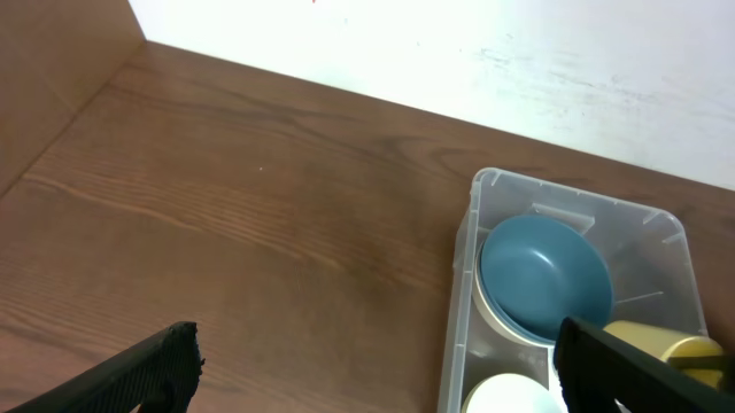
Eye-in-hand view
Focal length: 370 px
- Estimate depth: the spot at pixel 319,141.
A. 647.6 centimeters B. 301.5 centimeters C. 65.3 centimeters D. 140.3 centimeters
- C.
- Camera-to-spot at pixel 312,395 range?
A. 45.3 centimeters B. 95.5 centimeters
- A.
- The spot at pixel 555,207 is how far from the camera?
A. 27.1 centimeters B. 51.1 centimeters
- B.
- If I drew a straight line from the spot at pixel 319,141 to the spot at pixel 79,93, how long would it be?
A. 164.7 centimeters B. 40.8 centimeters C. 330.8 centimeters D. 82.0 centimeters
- B.
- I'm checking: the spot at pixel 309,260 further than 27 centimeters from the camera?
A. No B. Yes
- B.
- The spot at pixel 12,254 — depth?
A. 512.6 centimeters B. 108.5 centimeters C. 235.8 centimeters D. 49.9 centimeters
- D.
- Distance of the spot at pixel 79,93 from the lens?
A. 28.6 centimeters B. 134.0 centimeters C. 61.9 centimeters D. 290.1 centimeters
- C.
